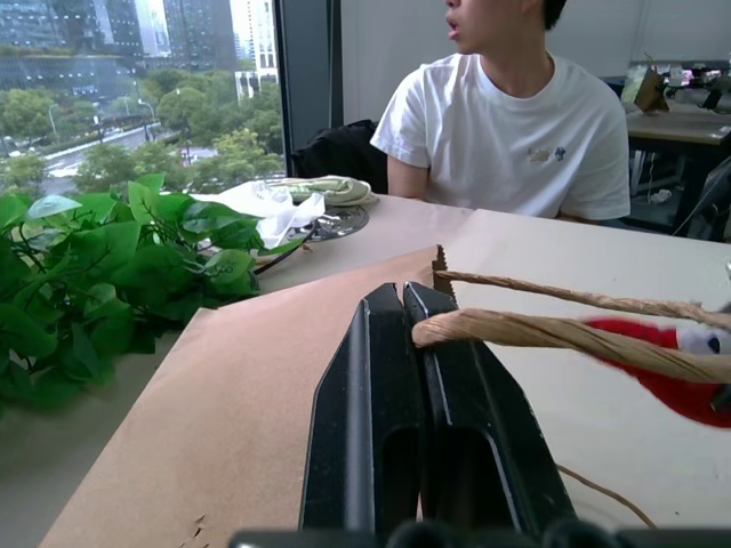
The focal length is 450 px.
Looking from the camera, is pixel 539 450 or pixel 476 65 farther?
pixel 476 65

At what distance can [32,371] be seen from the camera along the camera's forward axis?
34.3cm

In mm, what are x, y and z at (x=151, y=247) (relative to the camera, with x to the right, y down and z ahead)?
(-189, -32, 400)

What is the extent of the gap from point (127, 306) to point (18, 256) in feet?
0.298

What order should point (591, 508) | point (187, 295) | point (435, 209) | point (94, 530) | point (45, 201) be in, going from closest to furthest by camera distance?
point (94, 530) → point (591, 508) → point (45, 201) → point (187, 295) → point (435, 209)

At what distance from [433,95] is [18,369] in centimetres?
79.7

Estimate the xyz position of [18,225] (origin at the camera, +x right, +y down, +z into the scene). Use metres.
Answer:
(-0.261, -0.044, 0.338)

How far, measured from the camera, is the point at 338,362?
70mm

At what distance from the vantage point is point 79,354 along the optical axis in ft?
1.088

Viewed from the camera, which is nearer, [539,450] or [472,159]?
[539,450]

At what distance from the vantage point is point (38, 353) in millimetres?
315

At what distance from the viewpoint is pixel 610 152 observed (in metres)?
0.851

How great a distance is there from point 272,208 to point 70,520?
18.97 inches

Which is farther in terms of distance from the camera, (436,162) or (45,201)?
(436,162)

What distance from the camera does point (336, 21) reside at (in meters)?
1.056

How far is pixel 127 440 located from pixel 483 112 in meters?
0.853

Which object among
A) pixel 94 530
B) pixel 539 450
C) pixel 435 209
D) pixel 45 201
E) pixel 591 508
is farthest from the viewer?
pixel 435 209

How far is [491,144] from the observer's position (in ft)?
2.858

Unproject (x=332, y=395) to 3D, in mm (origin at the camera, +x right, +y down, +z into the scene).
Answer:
(-5, 16, 66)

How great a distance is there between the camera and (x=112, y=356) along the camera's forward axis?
1.234 ft

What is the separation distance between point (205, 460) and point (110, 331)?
0.849 ft

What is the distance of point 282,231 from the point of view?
1.853 ft

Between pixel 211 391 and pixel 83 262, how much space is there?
0.259 m
